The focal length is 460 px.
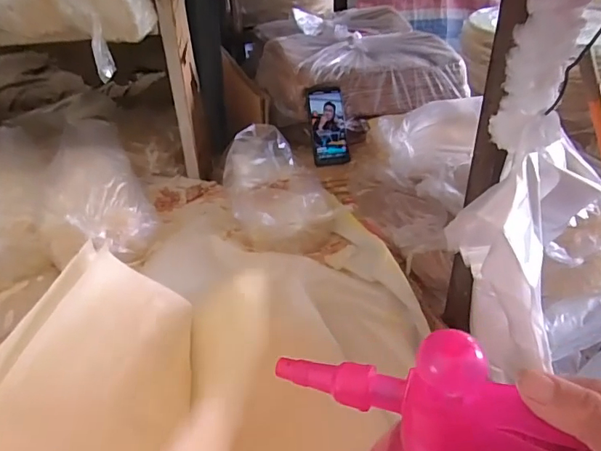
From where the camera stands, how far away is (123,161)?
32.71 inches

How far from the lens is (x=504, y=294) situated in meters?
0.40

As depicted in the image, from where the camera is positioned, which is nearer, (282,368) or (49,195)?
(282,368)

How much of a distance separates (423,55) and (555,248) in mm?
667

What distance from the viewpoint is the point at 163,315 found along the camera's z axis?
54.6 centimetres

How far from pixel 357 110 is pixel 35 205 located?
0.66 m

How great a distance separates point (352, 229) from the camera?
2.479 feet

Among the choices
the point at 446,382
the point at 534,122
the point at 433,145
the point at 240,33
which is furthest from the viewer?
the point at 240,33

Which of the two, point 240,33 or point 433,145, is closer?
point 433,145

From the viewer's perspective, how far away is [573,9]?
1.151ft

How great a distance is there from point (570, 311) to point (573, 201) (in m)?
0.24

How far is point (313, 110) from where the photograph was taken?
38.09 inches

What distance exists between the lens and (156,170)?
1.03 metres

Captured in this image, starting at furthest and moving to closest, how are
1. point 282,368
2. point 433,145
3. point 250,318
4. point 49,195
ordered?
point 433,145, point 49,195, point 250,318, point 282,368

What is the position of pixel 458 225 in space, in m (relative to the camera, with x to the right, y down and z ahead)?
(0.148, 0.000, 0.431)

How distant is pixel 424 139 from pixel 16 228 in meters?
0.77

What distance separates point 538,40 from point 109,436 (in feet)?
1.62

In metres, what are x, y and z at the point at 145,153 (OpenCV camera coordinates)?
(-0.348, -0.161, 1.043)

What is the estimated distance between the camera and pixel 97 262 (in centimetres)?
53.8

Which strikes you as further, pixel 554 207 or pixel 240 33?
pixel 240 33

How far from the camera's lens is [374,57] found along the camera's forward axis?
107.7cm

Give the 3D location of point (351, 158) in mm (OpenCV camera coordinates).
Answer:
(110, -144, 999)

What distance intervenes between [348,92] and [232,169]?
312 millimetres
